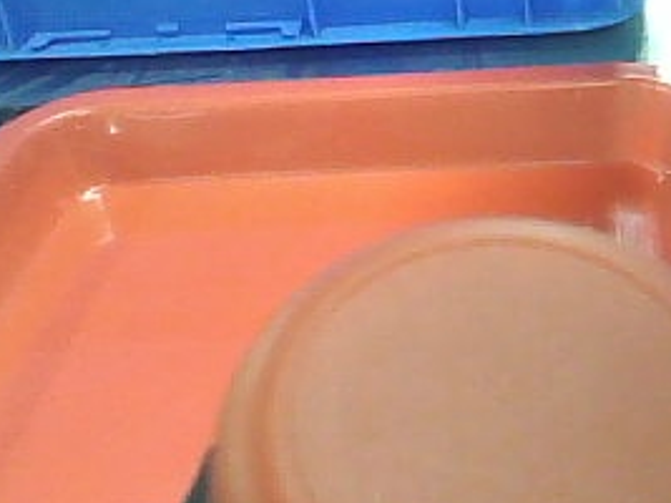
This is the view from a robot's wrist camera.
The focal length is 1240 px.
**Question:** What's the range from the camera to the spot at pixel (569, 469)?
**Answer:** Looks like 0.075 m.

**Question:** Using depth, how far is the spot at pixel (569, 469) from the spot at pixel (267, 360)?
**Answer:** That's roughly 0.022 m.

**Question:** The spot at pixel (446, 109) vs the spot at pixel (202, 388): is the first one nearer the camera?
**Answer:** No

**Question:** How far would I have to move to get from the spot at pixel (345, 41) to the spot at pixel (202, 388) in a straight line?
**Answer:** My estimate is 0.212 m.

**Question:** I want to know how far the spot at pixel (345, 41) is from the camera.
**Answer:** Close to 0.531 m.

